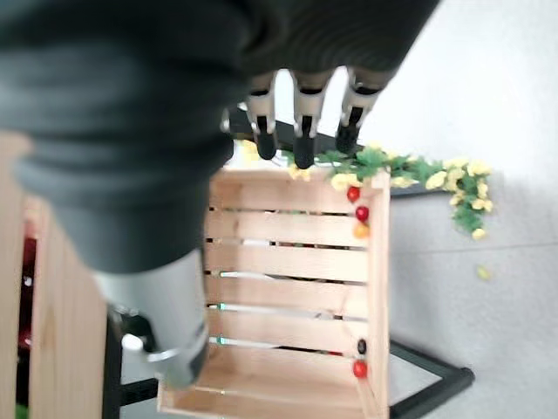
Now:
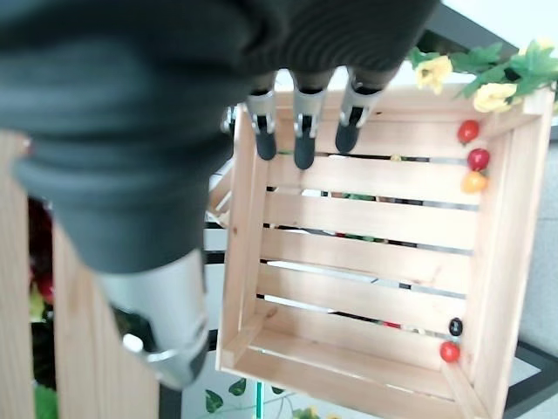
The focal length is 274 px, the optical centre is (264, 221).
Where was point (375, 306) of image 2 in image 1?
[300, 337]
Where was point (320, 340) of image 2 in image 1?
[257, 372]
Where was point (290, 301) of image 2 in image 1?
[230, 340]
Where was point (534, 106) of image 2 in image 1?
[378, 182]
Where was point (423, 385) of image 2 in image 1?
[340, 400]
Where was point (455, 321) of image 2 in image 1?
[361, 342]
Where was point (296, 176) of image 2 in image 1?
[232, 229]
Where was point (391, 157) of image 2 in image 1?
[305, 212]
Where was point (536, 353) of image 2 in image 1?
[440, 365]
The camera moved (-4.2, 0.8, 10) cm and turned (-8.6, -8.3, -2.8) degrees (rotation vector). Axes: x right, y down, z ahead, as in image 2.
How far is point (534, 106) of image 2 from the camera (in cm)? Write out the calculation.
In image 1: (378, 182)
Lens distortion: small
With the camera's turn undone = (378, 182) rotated by (8.6, 8.3, 2.8) degrees = (436, 141)
Disparity in x = 436 - 534 = -98 px
Pixels from centre = 436 - 264 = 172 px
Depth = (focal length × move right - pixels from centre × move ahead) / disparity = (274 × (-4.2) - 172 × 10) / (-98) = (-1150.8 - 1720) / (-98) = -2870.8 / (-98) = 29.3 cm
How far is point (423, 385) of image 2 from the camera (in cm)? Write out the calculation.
In image 1: (340, 400)
Lens distortion: small
With the camera's turn undone = (340, 400) rotated by (8.6, 8.3, 2.8) degrees = (369, 357)
Disparity in x = 369 - 423 = -54 px
Pixels from centre = 369 - 264 = 105 px
Depth = (focal length × move right - pixels from centre × move ahead) / disparity = (274 × (-4.2) - 105 × 10) / (-54) = (-1150.8 - 1050) / (-54) = -2200.8 / (-54) = 40.8 cm
